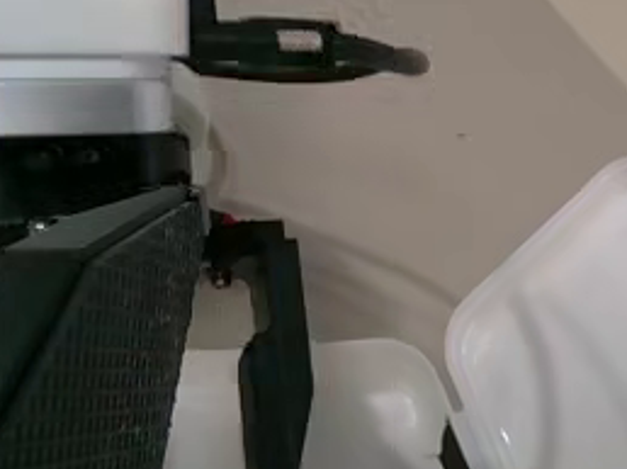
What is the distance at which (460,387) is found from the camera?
0.917 feet

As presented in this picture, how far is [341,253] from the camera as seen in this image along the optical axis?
0.356m

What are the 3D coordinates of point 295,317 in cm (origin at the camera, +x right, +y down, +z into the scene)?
(-0.4, 1.9, 23.0)

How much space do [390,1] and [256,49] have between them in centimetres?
33.7

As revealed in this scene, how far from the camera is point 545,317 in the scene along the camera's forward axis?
0.891 feet

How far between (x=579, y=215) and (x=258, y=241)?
0.320 ft

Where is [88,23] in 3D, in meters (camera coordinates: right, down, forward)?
(-0.039, -0.038, 0.174)

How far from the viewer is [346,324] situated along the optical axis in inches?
13.03

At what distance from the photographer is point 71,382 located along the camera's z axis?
0.073m

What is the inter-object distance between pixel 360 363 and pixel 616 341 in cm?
7.8

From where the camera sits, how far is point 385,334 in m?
0.331

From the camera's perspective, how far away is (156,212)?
0.094 meters

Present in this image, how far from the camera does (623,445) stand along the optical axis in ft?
0.781

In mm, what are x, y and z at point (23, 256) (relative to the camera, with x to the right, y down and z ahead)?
(-23, 2, 80)

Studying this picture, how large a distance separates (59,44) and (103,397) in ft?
0.362

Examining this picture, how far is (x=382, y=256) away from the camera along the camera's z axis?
0.358 metres
